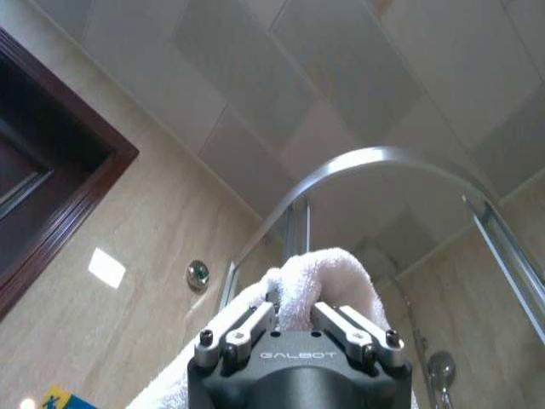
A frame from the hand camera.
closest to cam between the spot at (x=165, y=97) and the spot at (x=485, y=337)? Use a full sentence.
Of the spot at (x=165, y=97) and the spot at (x=485, y=337), nearest the camera position is the spot at (x=485, y=337).
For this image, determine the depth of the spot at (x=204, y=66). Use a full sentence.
The spot at (x=204, y=66) lies at roughly 120.0 cm from the camera.
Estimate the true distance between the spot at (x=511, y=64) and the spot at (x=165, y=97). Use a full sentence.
The segment joining the spot at (x=511, y=64) and the spot at (x=165, y=97) has a length of 142.8 cm.
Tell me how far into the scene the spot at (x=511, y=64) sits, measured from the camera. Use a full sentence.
From where the picture was taken, the spot at (x=511, y=64) is about 105.2 cm away.
